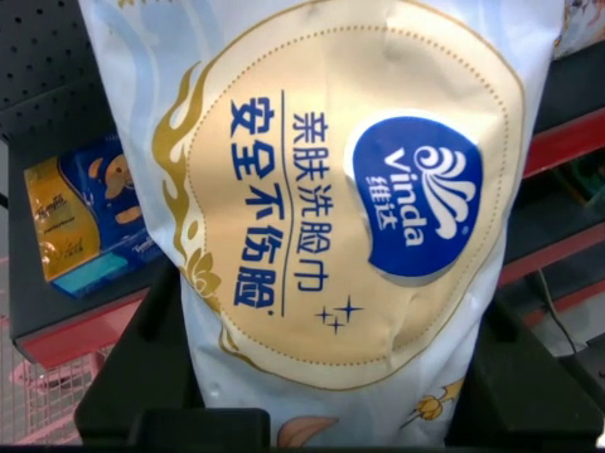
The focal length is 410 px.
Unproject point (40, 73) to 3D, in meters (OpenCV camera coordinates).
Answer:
(-0.316, -0.185, 0.485)

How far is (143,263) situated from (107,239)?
0.143 feet

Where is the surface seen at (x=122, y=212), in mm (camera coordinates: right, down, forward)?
(-165, -13, 372)

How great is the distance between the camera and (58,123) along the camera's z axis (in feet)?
1.75

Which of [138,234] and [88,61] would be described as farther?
[88,61]

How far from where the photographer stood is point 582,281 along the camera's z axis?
45.16 inches

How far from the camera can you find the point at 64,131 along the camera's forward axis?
526 mm

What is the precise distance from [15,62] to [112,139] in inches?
6.76

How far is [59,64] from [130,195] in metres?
0.24

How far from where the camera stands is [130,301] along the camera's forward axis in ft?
1.27

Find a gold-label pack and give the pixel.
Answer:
(345, 215)

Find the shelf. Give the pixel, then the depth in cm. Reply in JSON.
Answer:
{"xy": [43, 318], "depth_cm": 38.8}

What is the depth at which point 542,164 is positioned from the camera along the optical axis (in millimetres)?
443

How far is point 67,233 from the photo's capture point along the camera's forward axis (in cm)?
37.1

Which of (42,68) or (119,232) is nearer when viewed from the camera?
(119,232)

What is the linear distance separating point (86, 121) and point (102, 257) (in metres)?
0.26

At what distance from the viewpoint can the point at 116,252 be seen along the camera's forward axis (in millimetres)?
363

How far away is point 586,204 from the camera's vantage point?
80.2 centimetres
